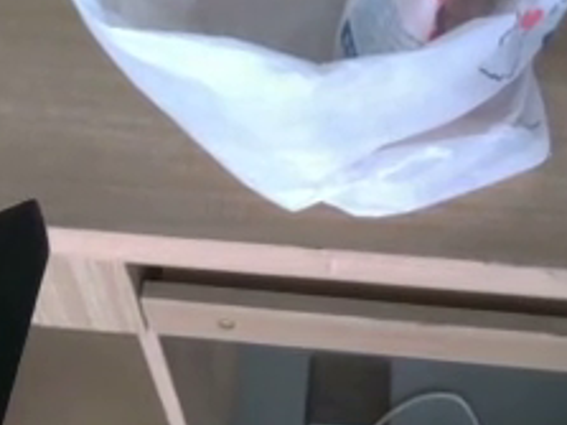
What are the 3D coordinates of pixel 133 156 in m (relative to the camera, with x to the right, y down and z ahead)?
(-0.084, -0.031, 0.480)

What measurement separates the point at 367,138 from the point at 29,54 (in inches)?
9.90

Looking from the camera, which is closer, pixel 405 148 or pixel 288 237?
pixel 405 148

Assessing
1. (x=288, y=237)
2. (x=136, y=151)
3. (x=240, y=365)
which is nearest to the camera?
(x=288, y=237)

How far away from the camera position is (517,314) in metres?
0.530

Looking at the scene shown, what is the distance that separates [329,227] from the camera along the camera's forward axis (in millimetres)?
448

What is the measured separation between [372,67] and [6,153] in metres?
0.229

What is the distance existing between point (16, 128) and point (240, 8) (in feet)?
0.517

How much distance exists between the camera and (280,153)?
0.391 m

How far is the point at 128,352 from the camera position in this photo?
41.50 inches

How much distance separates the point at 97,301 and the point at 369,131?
247 mm

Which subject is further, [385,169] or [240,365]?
[240,365]

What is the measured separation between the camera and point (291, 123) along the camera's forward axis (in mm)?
375

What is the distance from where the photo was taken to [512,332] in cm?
52.4

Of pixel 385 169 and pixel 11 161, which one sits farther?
pixel 11 161

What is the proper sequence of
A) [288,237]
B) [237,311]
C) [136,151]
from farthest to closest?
1. [237,311]
2. [136,151]
3. [288,237]

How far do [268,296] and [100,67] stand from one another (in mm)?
178

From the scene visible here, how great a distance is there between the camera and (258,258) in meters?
0.452

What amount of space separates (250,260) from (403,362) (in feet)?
2.519

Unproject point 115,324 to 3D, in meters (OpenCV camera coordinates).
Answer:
(-0.114, 0.078, 0.572)

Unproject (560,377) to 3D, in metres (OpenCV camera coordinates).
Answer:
(0.392, 0.234, 1.160)

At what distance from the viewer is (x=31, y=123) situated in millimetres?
494

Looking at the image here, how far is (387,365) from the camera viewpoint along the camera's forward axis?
1176mm
